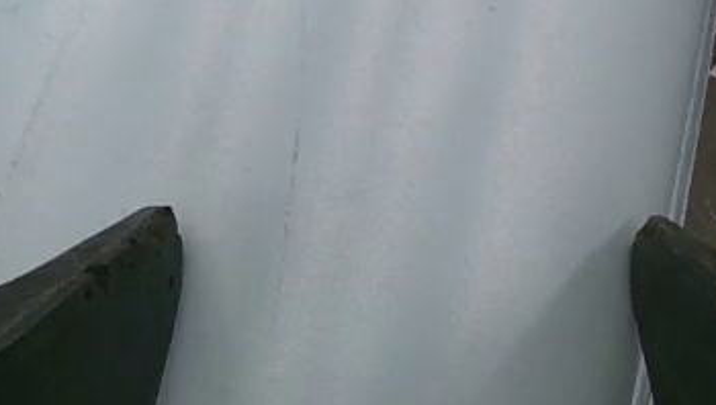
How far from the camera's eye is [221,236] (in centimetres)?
15.8

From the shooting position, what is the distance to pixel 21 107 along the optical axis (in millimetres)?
166

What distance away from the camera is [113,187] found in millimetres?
161

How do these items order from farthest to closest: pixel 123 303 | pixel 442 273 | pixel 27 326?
pixel 442 273 > pixel 123 303 > pixel 27 326

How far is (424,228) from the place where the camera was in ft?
0.503

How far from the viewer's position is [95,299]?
0.381 ft

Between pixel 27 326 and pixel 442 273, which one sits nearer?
pixel 27 326

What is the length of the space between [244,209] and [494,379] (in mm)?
52

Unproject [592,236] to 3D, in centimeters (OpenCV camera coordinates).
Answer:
(4.1, 0.6, 15.1)

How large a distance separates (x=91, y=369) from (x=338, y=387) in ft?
0.160

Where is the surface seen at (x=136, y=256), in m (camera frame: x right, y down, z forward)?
(-0.032, 0.008, 0.132)

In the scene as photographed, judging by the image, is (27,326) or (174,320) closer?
(27,326)

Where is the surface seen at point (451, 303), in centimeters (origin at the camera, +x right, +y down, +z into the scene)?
(1.6, 1.7, 15.1)

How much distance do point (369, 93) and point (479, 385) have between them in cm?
5.4

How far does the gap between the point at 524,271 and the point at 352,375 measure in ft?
0.111

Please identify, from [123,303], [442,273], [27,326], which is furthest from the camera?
[442,273]

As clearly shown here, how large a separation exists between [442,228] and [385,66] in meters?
0.031

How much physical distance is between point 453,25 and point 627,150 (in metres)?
0.038

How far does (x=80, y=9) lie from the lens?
0.167 metres

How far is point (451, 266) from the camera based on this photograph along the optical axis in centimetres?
15.2

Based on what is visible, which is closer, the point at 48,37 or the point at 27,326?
the point at 27,326

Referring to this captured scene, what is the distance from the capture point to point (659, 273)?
0.433ft

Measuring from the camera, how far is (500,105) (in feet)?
0.505
